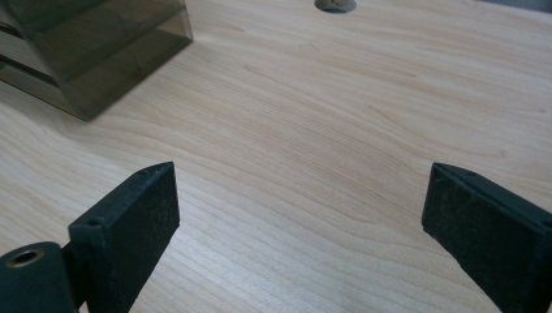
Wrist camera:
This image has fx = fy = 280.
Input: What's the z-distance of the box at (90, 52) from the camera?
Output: 199mm.
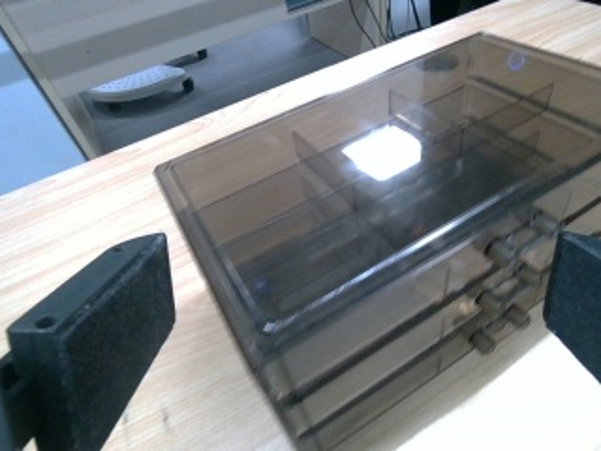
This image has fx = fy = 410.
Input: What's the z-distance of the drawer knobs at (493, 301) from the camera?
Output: 185mm.
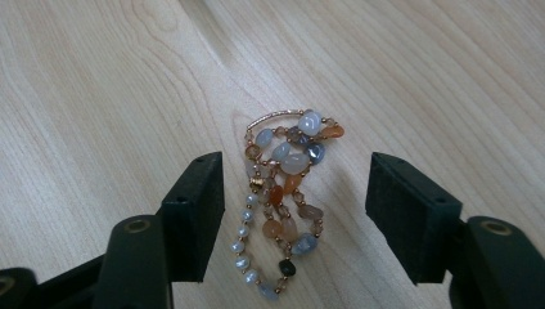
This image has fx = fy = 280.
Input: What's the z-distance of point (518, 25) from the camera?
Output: 140mm.
